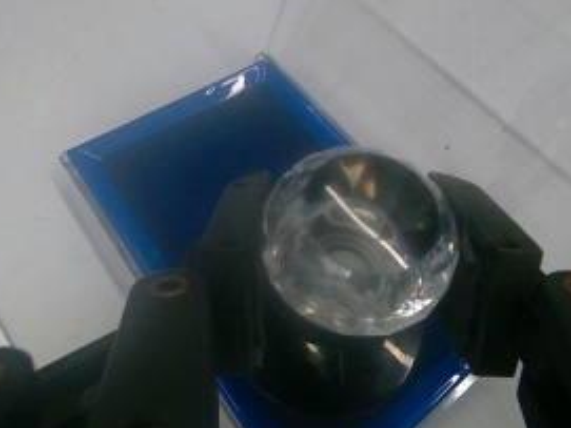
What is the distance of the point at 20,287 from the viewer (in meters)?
0.150

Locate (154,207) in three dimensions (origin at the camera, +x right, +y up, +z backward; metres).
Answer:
(-0.042, 0.002, -0.150)

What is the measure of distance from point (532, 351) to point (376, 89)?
0.150 metres

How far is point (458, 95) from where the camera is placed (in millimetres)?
201

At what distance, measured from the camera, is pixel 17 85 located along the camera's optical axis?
19.0cm

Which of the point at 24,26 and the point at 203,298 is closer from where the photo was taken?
the point at 203,298

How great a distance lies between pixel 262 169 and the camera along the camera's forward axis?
0.519ft

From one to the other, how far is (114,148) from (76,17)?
9.3 centimetres

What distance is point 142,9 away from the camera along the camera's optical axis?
0.217 m

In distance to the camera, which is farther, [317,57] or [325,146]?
[317,57]

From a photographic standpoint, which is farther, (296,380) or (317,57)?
(317,57)

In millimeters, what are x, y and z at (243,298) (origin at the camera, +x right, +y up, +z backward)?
(-7, -14, -77)

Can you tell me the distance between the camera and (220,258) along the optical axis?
76 millimetres

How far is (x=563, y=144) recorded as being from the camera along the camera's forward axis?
0.190 m

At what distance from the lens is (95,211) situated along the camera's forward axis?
154mm

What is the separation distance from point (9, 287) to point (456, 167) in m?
0.165

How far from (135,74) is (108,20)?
0.038 m
